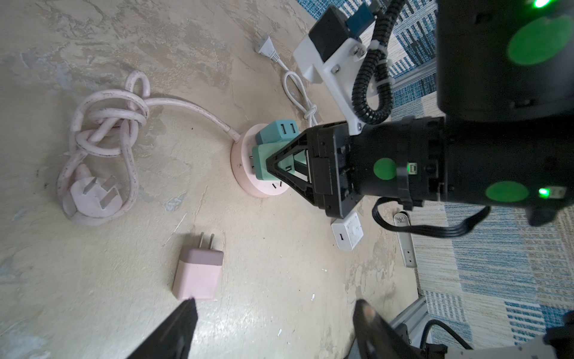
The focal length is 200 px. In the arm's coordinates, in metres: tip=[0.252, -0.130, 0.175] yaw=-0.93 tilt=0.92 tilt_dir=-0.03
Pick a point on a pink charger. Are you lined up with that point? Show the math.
Pink charger: at (198, 273)
Spot straight below the gripper: (175, 249)
Offset right in the image ≈ 0.016 m
Offset up in the image ≈ -0.020 m
Image right, in the arm's axes = (cos(yaw), sin(yaw)) = (cos(-0.93), sin(-0.93)) = (0.598, -0.802)
Image up, in the arm's axes = (-sin(yaw), cos(yaw)) = (0.802, 0.598)
Move = offset right · image right + offset up · image up = 0.016 · (0.598, -0.802) + (-0.020) · (0.802, 0.598) = (-0.006, -0.025) m
Goal = tip + move = (0.252, -0.130) + (-0.006, -0.025) = (0.246, -0.155) m
Distance to move = √((-0.006)² + (-0.025)²) = 0.026 m
Lined up (within 0.02 m)? 0.026 ≥ 0.02, so no
